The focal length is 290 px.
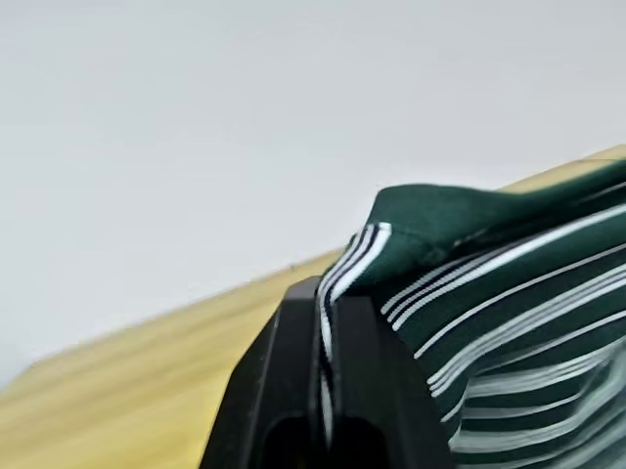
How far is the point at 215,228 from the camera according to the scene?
2.252 feet

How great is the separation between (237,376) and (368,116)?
0.724 m

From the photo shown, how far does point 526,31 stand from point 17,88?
1.096 metres

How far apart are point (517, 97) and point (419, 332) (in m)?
0.922

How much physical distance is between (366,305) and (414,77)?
770 mm

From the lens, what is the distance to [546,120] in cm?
78.8

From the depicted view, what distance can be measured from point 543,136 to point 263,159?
2.471 feet

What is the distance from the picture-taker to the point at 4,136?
0.550 metres

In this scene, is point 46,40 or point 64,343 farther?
point 64,343

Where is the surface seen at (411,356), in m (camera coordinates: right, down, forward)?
(0.020, 0.022, 0.063)

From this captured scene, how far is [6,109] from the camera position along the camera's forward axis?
0.538m

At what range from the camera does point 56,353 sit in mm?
696

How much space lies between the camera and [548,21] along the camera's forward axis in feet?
2.309

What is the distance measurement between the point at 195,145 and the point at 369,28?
1.457 feet

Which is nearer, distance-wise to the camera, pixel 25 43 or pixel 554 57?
pixel 25 43

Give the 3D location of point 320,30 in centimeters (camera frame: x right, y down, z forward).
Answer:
(0.6, -45.6, 60.8)

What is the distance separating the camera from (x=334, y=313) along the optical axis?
7.0 cm

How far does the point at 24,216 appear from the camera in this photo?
598mm

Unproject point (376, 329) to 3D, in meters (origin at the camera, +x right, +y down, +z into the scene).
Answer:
(0.013, 0.017, 0.066)

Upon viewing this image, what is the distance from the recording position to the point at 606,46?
751 mm
